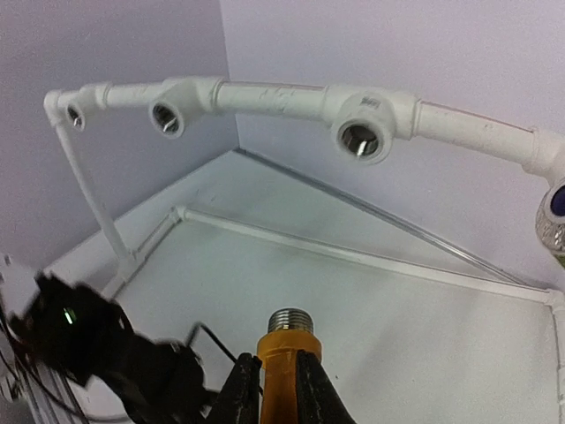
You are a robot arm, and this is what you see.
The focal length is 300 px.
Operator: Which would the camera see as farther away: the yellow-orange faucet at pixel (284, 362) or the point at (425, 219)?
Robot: point at (425, 219)
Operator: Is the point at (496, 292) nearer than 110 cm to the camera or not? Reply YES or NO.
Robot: YES.
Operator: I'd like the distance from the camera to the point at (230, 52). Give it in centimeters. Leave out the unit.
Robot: 78
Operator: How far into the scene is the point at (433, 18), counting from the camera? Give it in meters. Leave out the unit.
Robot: 0.39
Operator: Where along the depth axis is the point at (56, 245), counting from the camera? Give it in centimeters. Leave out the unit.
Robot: 64
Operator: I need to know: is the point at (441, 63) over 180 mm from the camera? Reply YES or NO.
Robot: YES.
